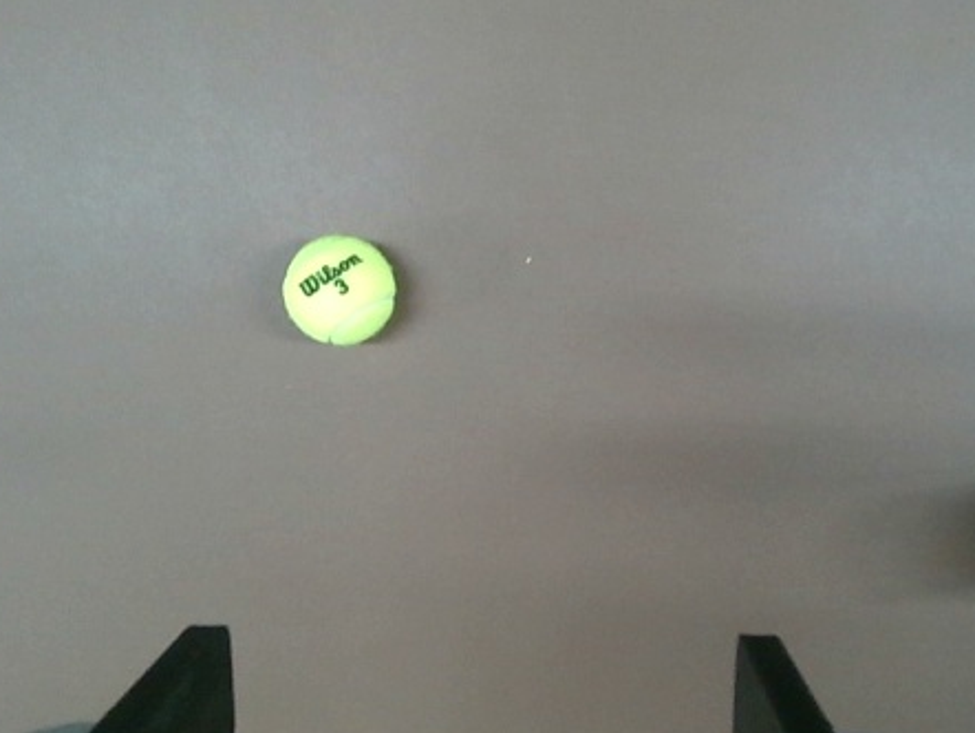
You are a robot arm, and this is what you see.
Operator: Measure how far the yellow tennis ball is from the gripper's fingertips. Give it in mm. Digits only.
Robot: 381
